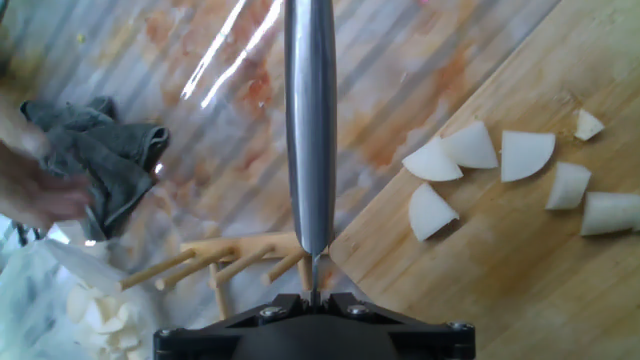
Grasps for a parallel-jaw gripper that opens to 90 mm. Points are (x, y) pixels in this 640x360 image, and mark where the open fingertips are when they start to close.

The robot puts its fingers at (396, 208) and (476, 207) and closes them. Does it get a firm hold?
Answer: Yes

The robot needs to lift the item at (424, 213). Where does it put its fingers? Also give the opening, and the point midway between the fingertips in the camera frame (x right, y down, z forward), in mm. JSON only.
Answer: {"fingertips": [[399, 218], [462, 194]], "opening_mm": 51, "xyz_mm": [83, 24, 348]}

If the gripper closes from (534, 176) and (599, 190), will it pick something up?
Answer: Yes

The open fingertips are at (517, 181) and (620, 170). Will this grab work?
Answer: Yes

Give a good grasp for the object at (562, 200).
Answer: [[534, 182], [596, 195]]

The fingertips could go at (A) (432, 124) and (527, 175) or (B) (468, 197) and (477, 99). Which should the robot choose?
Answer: B

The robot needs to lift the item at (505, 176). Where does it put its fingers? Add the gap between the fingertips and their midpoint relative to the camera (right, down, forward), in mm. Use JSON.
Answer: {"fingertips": [[473, 190], [478, 105]], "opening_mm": 62, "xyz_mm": [112, -20, 330]}

